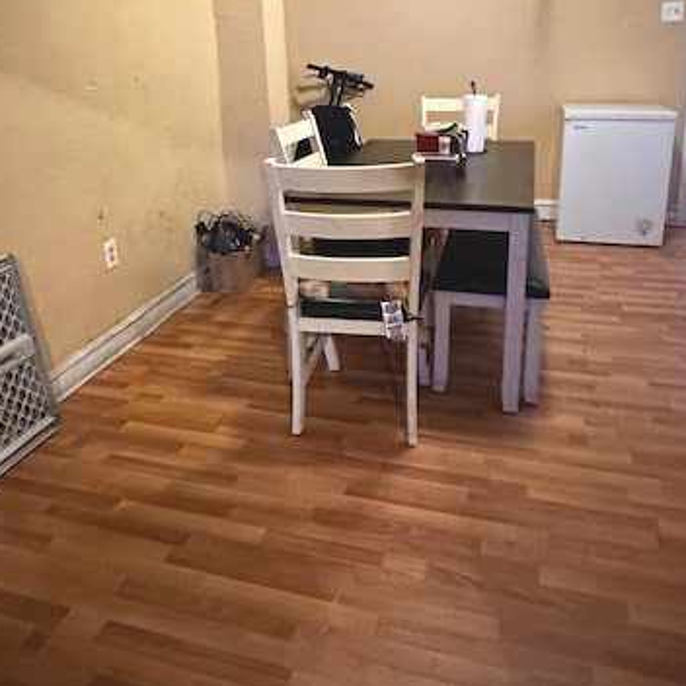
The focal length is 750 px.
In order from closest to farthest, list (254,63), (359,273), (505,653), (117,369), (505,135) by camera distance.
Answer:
(505,653) → (359,273) → (117,369) → (254,63) → (505,135)

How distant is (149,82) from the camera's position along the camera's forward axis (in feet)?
11.0

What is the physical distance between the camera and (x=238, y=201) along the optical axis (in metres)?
4.20

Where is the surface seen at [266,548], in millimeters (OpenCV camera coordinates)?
(-200, 532, 1897)

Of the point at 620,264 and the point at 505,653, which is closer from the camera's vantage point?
the point at 505,653

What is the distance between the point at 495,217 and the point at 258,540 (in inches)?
47.0

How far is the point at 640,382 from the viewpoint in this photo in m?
2.78

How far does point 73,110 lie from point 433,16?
2805mm

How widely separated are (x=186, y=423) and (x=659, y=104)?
3583mm

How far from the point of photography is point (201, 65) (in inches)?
151

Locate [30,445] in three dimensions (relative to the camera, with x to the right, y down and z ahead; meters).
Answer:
(-1.01, 0.33, 2.36)

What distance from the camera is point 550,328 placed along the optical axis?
130 inches

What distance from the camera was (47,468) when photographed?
89.6 inches

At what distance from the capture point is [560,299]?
3655 mm

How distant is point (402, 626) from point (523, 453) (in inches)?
33.6

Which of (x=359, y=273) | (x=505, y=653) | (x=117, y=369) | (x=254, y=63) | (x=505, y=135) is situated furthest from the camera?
(x=505, y=135)

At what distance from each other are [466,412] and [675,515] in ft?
2.49

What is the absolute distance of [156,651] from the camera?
157 cm

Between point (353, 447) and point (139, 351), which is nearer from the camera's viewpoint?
point (353, 447)

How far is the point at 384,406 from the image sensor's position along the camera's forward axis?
263 centimetres

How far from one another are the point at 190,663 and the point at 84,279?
5.89 ft

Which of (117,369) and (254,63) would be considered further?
(254,63)

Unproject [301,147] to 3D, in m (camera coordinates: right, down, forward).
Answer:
(-0.19, -0.83, 3.26)
